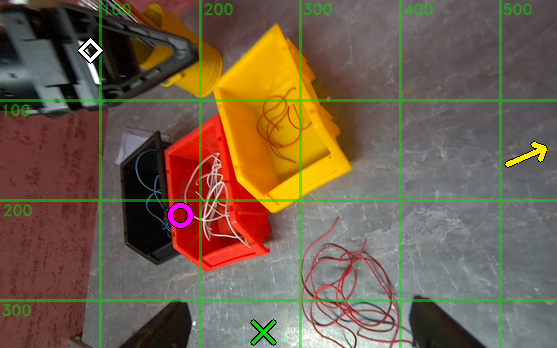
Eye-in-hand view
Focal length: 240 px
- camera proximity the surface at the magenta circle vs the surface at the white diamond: The surface at the white diamond.
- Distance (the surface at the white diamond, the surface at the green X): 34.7cm.
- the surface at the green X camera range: 33.5cm.
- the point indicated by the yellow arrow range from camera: 19.7cm.
